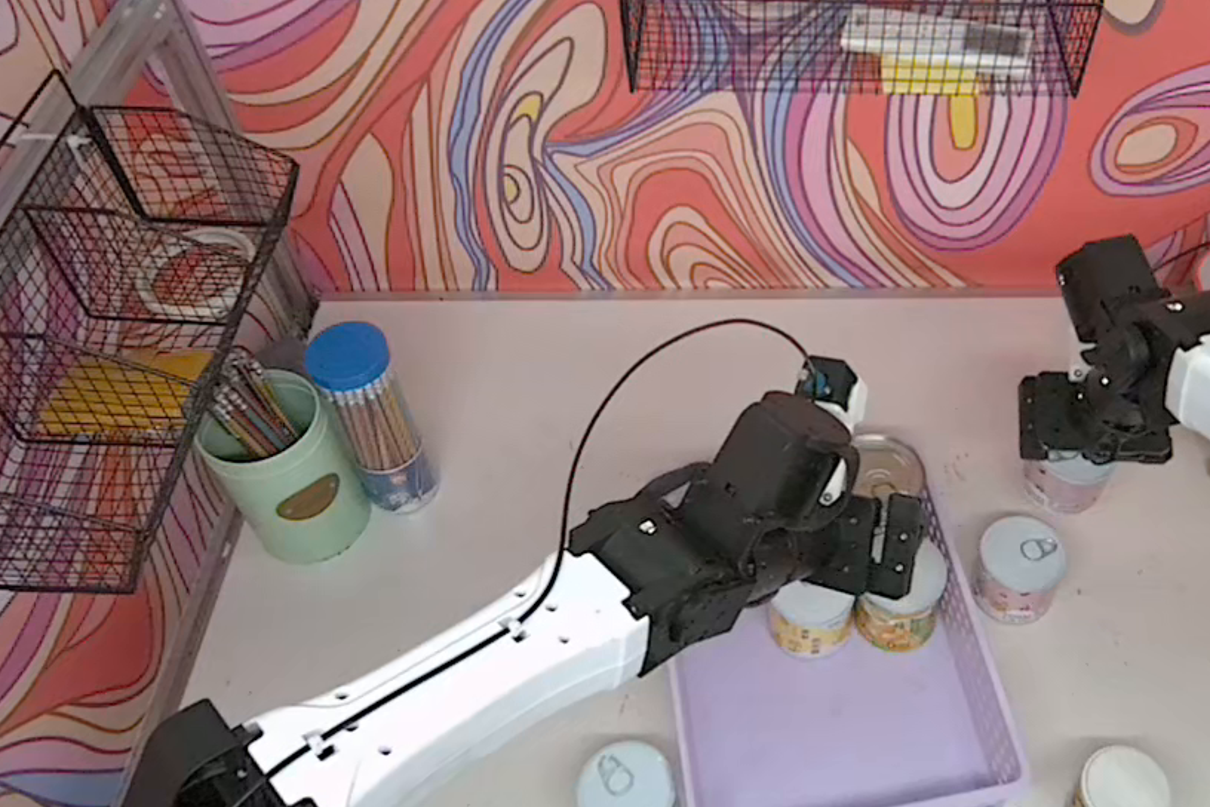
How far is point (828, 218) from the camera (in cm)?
119.1
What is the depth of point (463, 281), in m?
1.249
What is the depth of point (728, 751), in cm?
89.6
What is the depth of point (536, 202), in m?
1.165
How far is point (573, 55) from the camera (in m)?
1.041
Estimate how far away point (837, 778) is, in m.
0.904
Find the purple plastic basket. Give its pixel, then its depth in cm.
(779, 749), 90.3 cm
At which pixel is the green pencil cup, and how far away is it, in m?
(276, 454), 0.915 m
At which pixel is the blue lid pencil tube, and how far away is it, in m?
(350, 362), 0.907 m
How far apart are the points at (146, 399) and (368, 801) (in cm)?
42.3
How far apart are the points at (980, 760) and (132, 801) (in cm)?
63.5
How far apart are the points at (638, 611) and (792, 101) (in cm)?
69.0
